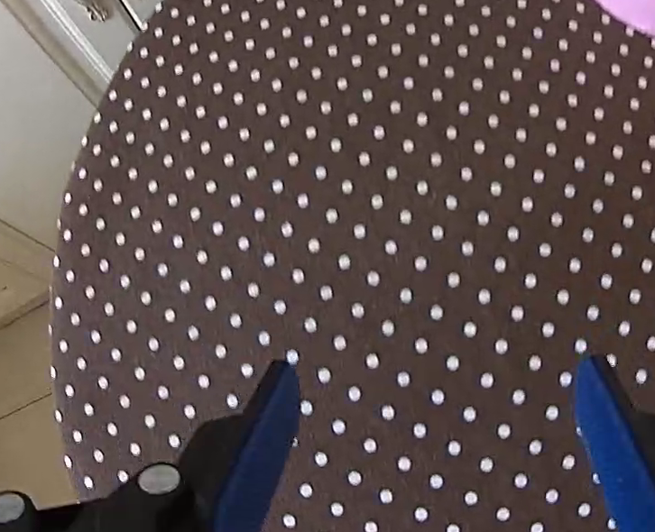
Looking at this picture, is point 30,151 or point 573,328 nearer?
point 573,328

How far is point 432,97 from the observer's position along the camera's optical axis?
0.196 meters

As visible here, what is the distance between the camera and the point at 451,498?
0.158m

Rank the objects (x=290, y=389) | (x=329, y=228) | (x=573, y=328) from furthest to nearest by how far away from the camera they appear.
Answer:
(x=329, y=228), (x=573, y=328), (x=290, y=389)

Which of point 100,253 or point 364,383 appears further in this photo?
point 100,253

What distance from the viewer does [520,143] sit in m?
0.184

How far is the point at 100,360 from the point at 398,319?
4.32 inches

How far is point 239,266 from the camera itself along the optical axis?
0.191 metres

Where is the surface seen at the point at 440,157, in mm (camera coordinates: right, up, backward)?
(39, 38, -188)

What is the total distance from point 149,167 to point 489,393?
150mm

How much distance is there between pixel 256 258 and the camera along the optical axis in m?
0.190

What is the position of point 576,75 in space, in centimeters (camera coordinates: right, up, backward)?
(9.4, 7.4, -18.8)

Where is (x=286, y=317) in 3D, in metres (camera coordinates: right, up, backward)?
(-0.014, -0.017, -0.183)

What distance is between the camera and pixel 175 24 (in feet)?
0.749

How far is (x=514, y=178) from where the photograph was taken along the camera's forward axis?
0.594 ft

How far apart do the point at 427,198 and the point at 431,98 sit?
4.0cm

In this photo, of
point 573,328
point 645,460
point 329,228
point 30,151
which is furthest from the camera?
point 30,151

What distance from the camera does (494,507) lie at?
154 mm

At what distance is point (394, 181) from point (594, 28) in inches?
4.23

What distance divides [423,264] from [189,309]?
8.2cm

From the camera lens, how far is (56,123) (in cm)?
58.8

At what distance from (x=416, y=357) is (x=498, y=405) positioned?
1.18 inches

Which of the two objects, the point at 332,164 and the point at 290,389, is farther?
the point at 332,164
